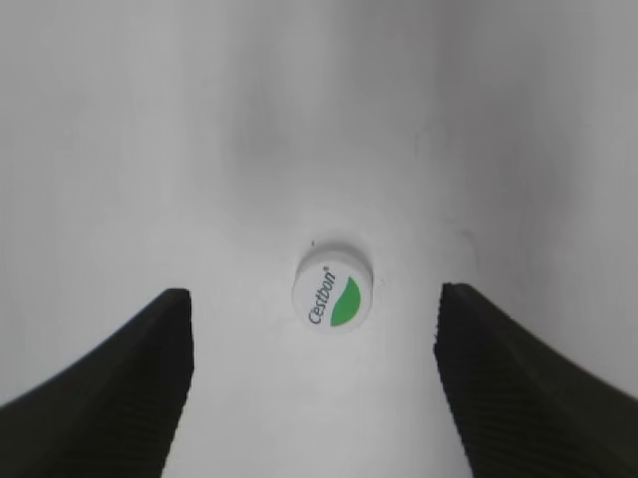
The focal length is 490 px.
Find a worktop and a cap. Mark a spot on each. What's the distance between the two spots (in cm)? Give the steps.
Worktop: at (151, 119), depth ≈ 18.7 cm
Cap: at (334, 293), depth ≈ 18.6 cm
Offset in the image plane ≈ 9.6 cm
Depth offset = 18.7 − 18.6 = 0.1 cm
Total distance = √(offset in the image plane² + depth offset²) = √(9.6² + 0.1²) = 9.6 cm
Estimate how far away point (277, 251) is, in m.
0.194
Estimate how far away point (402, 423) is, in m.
0.206
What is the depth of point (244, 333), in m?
0.203
